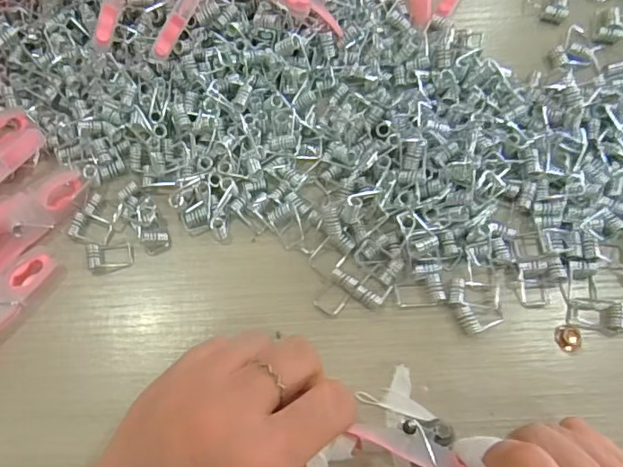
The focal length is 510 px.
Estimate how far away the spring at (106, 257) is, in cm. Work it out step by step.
Edges: (86, 259), (134, 258)
True size ≈ 2.5 cm
Apparent size = sqrt((134 - 86)^2 + (259 - 258)^2) = 48 px
Distance = focal length * true size / apparent size = 510 * 2.5 / 48 = 26.6 cm
